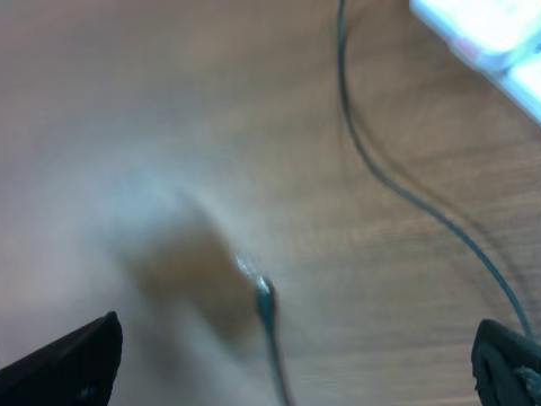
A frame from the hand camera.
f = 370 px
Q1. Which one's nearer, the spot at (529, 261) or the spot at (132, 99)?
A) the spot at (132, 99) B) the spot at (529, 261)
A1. B

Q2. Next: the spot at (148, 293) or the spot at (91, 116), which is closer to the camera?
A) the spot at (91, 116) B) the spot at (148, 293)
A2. B

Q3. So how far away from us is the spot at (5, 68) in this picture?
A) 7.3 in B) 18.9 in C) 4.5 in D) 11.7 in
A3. B

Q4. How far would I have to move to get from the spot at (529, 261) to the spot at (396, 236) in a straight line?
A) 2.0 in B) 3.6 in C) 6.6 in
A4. B

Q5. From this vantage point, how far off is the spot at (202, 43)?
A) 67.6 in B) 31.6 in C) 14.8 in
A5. C

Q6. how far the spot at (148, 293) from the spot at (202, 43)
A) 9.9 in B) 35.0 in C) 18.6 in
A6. A

